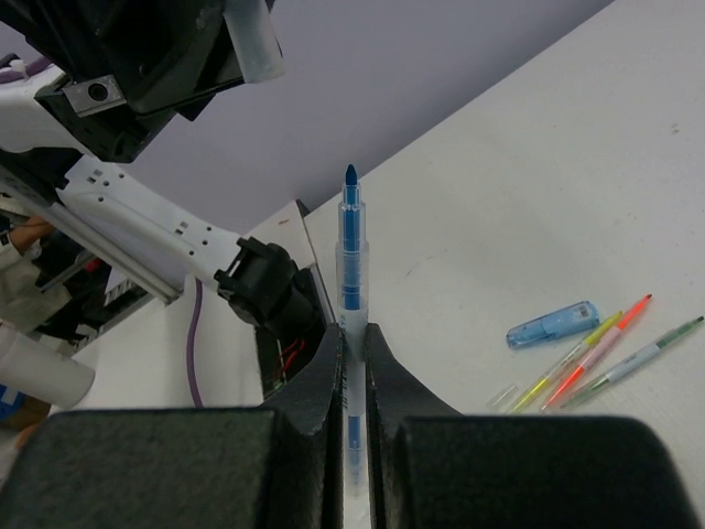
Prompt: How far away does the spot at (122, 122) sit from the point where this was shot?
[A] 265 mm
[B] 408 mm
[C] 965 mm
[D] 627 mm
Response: [A]

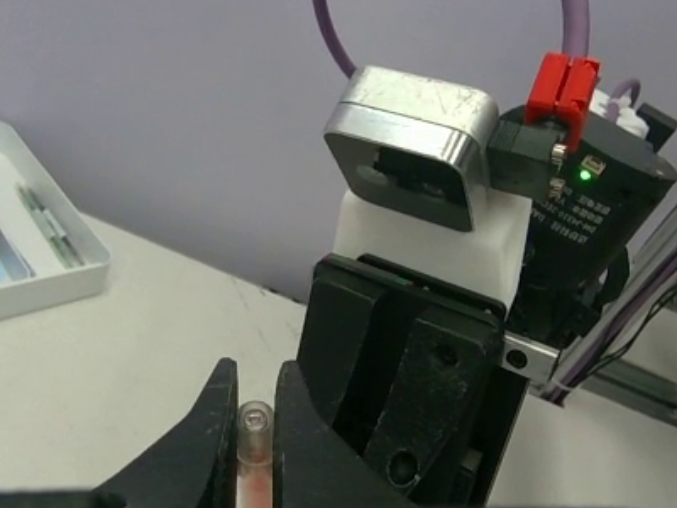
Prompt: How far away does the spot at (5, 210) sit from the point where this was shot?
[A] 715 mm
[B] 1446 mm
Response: [A]

